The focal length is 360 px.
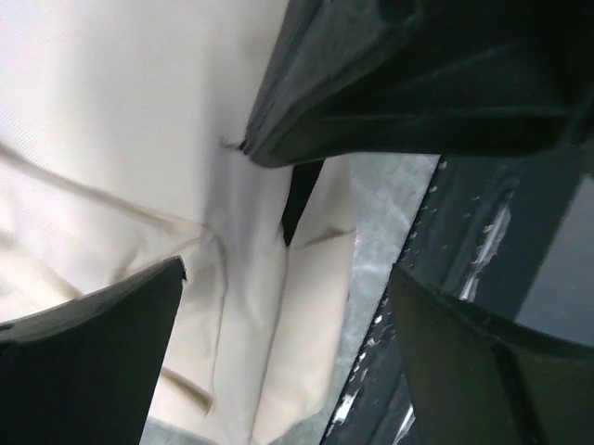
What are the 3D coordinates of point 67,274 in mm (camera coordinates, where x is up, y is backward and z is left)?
(-25, -178, 113)

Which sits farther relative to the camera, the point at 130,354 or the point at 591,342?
the point at 591,342

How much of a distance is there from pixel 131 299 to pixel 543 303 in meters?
0.341

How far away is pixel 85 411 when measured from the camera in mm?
83

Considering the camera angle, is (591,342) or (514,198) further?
(591,342)

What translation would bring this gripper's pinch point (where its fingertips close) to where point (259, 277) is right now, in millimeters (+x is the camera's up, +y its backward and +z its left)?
(-12, -57, 15)

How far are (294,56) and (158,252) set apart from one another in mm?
140

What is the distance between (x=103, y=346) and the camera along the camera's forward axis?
0.090 m

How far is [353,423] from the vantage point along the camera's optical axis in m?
0.340

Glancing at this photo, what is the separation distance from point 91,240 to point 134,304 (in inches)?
3.46

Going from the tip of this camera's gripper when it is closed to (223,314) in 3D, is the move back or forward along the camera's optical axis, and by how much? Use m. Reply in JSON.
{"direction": "forward", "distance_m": 0.060}

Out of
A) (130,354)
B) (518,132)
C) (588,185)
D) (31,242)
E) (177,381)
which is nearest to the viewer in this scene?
(518,132)

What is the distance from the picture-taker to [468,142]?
0.286 feet

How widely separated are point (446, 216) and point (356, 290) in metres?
0.098

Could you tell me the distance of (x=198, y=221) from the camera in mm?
183

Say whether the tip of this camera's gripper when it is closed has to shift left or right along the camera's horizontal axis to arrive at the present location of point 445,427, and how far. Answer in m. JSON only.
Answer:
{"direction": "right", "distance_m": 0.042}

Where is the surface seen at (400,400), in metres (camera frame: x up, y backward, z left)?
(-0.163, -0.334, -0.097)

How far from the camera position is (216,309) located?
202 millimetres

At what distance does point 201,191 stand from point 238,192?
0.019 metres

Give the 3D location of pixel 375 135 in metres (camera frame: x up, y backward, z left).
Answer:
(0.024, -0.097, -0.021)

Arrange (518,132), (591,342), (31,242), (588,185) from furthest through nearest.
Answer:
(591,342), (588,185), (31,242), (518,132)

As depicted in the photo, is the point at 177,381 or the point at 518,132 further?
the point at 177,381

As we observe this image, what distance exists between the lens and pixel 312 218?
0.218m

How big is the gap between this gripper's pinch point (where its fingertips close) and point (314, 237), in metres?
0.079

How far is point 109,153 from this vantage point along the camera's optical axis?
6.77 inches

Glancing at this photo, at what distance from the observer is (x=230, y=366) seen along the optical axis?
0.237 metres
